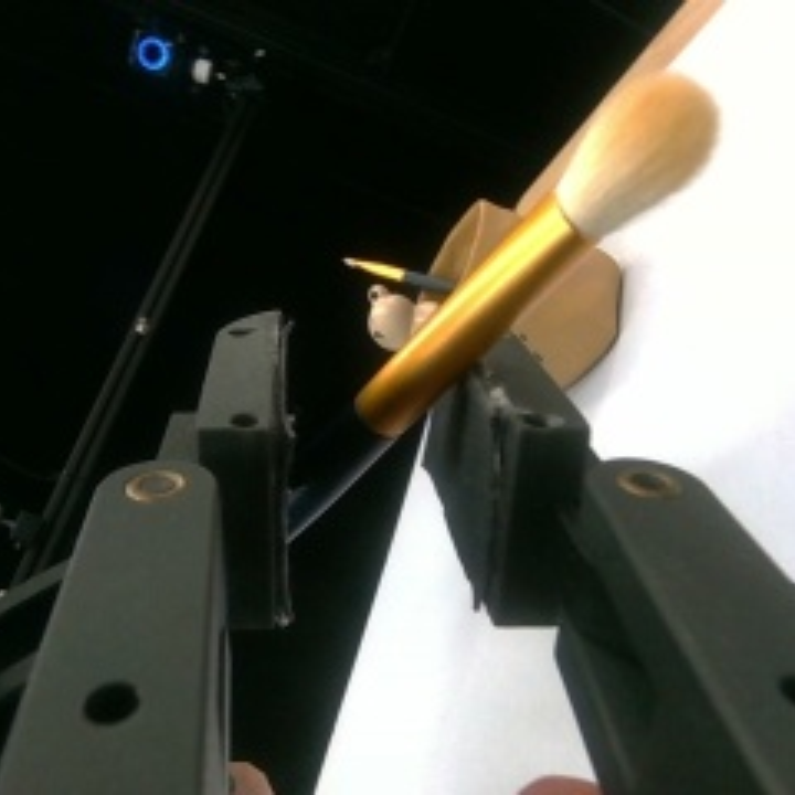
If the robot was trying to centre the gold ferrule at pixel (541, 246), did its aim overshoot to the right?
No
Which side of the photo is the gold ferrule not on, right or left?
Left
